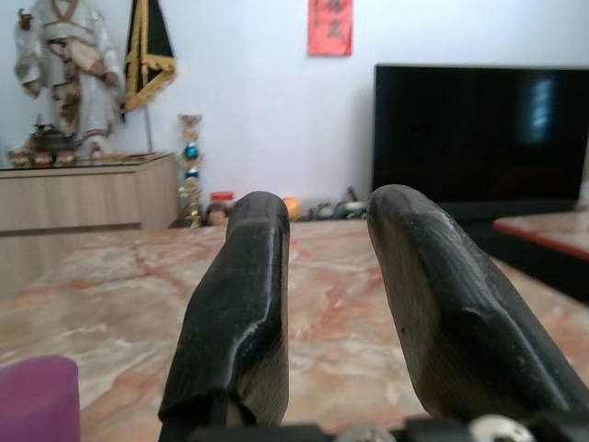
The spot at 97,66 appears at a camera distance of 1265 millimetres.
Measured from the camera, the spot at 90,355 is 435 millimetres away.
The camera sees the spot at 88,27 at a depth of 1269 millimetres.
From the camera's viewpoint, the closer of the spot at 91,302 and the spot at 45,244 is the spot at 91,302.
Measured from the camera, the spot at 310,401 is 351 millimetres away.
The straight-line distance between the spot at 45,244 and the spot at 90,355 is 780 millimetres.
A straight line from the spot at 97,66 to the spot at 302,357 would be 1272 millimetres long.
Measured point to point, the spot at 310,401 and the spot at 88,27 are 1421 millimetres apart.
